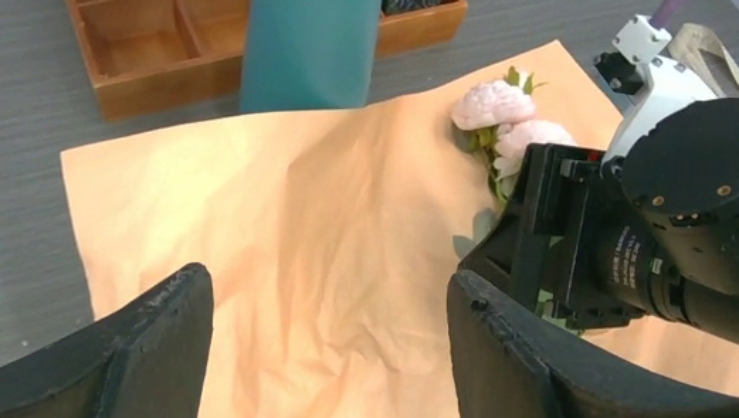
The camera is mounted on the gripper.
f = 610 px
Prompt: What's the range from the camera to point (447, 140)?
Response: 55.7 centimetres.

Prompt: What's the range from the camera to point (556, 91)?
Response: 61.6 centimetres.

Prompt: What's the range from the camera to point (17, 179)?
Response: 45.8 centimetres.

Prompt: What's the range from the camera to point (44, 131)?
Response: 48.2 centimetres.

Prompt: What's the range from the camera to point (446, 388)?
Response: 44.8 centimetres.

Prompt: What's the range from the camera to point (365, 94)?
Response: 42.0 centimetres.

